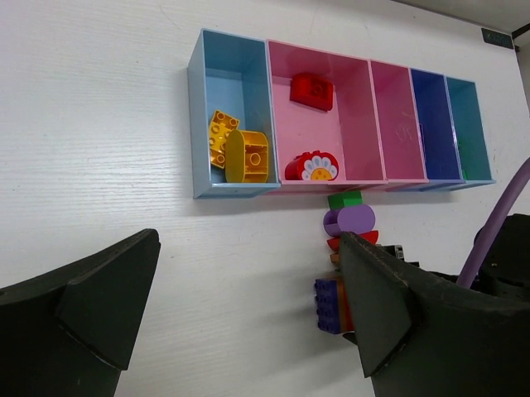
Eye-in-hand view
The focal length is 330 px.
the small green brick located at <349, 198> horizontal offset from tool tip (inches; count right as positive): +4.8
lens-to-small green brick located at <349, 198> distance (inches): 16.8
